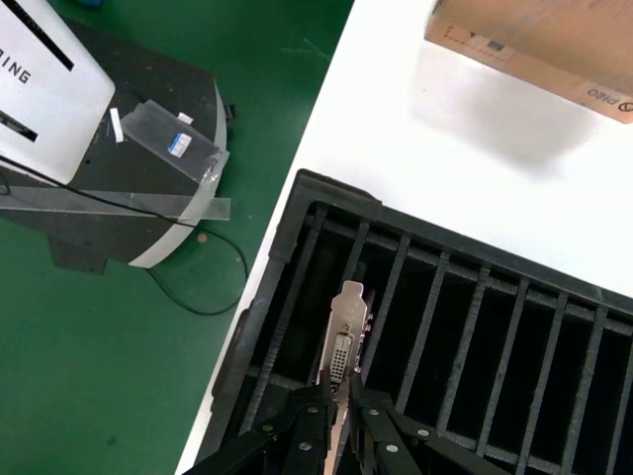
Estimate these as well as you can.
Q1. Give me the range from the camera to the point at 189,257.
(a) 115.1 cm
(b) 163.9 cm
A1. a

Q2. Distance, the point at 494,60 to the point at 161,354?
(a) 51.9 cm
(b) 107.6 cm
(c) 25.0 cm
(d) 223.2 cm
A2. b

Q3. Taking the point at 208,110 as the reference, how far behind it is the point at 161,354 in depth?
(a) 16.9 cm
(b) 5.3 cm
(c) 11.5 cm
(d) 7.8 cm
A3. a

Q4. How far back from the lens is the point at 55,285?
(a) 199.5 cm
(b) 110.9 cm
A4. b

